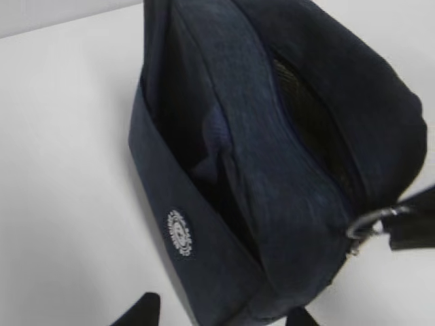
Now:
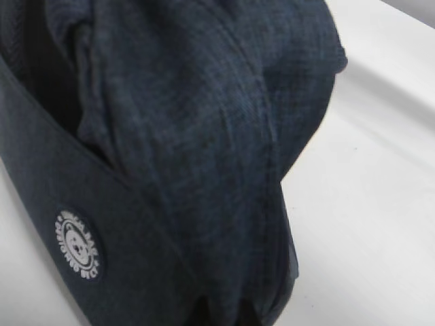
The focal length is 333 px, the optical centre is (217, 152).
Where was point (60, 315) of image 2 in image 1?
[155, 259]
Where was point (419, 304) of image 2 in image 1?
[430, 305]
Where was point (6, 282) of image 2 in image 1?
[122, 231]
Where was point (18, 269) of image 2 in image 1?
[130, 224]
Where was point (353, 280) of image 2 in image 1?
[375, 276]
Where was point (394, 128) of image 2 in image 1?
out of view
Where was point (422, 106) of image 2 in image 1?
out of view
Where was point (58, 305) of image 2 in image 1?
[154, 253]
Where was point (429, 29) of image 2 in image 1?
out of view
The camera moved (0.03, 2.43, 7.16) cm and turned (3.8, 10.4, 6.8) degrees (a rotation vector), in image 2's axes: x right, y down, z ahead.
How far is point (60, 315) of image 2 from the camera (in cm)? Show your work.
Match in image 1: (155, 259)
Lens distortion: small
Corrected for the turn = (155, 259) rotated by (-3.8, -10.4, -6.8) degrees = (103, 301)
Disparity in x = 103 - 60 = 43 px
Pixels from centre = 103 - 217 = -114 px
Depth = (focal length · move right - pixels from centre · move ahead) / disparity = (333 · 0.03 - (-114) · 7.16) / 43 = (9.99 - (-816.24)) / 43 = 826.23 / 43 = 19.2 cm
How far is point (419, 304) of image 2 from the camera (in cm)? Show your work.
Match in image 1: (430, 305)
Lens distortion: small
Corrected for the turn = (430, 305) rotated by (-3.8, -10.4, -6.8) degrees = (374, 295)
Disparity in x = 374 - 419 = -45 px
Pixels from centre = 374 - 217 = 157 px
Depth = (focal length · move right - pixels from centre · move ahead) / disparity = (333 · 0.03 - 157 · 7.16) / (-45) = (9.99 - 1124.12) / (-45) = -1114.13 / (-45) = 24.8 cm
